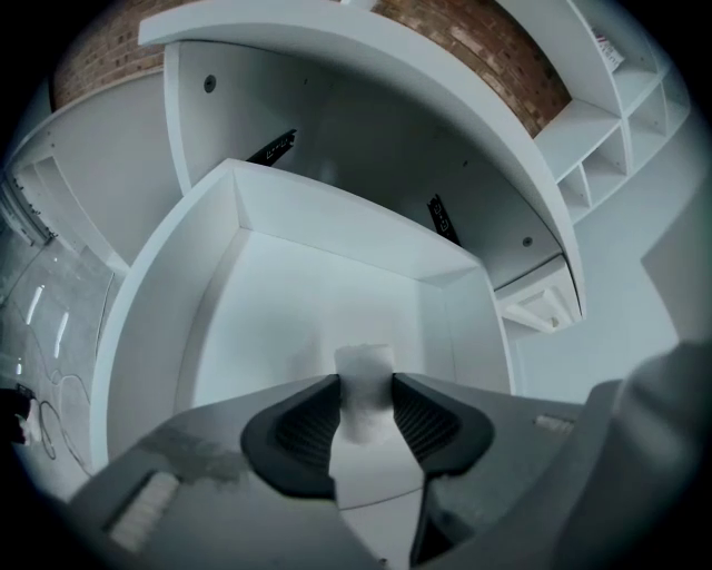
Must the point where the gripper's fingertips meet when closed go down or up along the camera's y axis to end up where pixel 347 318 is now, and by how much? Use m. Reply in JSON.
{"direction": "up", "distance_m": 0.024}

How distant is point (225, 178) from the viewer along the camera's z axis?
0.095m

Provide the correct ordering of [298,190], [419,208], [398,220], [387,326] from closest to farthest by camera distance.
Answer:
[298,190], [398,220], [387,326], [419,208]

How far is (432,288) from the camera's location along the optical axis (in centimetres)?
23.0

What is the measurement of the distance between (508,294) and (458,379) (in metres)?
0.141

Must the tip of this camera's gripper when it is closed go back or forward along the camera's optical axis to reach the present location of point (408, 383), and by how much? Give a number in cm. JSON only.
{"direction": "back", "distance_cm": 2.2}

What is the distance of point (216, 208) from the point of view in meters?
0.099

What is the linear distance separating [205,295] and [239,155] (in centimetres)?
16.6

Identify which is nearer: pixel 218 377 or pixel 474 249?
pixel 218 377

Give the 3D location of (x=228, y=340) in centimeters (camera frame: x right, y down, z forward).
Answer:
(-10.1, 4.0, 10.8)

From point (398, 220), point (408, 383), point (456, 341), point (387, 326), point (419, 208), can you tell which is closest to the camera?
point (408, 383)

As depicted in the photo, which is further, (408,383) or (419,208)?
(419,208)

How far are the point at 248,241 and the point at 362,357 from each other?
149 millimetres

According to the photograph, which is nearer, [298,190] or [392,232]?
[298,190]

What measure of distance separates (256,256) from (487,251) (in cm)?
31.2

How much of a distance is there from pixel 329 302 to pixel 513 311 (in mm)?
317

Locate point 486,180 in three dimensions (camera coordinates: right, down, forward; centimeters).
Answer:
(21.0, -17.8, 21.0)

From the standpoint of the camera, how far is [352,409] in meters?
0.103

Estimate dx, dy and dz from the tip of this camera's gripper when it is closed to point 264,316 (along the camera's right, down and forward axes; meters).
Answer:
(-0.087, -0.030, 0.017)

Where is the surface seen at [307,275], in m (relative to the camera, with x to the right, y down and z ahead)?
(-0.050, -0.012, 0.157)

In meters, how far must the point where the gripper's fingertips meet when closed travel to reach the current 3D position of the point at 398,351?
0.069

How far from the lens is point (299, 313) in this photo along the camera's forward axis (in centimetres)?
14.1

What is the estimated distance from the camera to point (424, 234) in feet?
0.512

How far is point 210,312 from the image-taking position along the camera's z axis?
0.108m

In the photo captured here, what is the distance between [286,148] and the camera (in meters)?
0.219

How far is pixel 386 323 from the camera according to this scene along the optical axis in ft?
0.574
